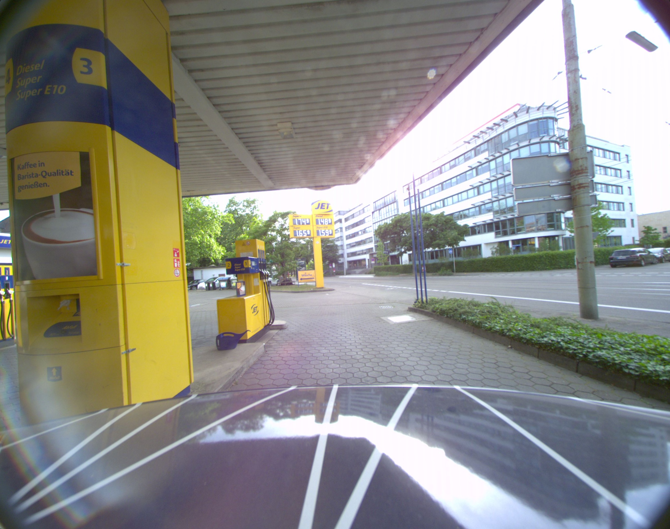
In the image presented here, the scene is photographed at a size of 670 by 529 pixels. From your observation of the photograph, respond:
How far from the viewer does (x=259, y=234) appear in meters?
25.7

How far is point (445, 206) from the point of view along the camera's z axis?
43324mm

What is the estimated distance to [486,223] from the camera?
36330 mm

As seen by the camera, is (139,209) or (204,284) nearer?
(139,209)

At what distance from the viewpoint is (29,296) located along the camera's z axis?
1.75 m

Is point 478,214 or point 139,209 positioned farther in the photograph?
point 478,214

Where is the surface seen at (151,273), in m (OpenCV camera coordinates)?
(-1.83, 0.06, 2.34)

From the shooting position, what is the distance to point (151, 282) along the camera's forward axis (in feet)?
7.65

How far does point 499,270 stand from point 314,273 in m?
21.4

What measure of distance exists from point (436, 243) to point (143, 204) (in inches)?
1211

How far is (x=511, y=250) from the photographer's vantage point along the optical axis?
3117 centimetres

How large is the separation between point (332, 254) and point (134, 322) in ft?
201

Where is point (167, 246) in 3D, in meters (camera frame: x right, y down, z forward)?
(-1.85, -0.22, 2.59)

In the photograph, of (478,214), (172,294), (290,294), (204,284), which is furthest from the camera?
(478,214)

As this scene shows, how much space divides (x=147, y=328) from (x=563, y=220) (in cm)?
4305

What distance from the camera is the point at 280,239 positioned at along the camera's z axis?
101 ft

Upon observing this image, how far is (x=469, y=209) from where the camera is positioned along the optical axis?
38938mm

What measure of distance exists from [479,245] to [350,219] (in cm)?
4489

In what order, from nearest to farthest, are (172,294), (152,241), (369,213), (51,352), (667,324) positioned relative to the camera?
(51,352) < (152,241) < (172,294) < (667,324) < (369,213)

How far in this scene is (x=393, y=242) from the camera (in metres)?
36.5

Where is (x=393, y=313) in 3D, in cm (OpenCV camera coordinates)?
(214, 174, 880)

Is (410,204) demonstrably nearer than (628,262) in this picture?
Yes

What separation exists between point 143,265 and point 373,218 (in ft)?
216
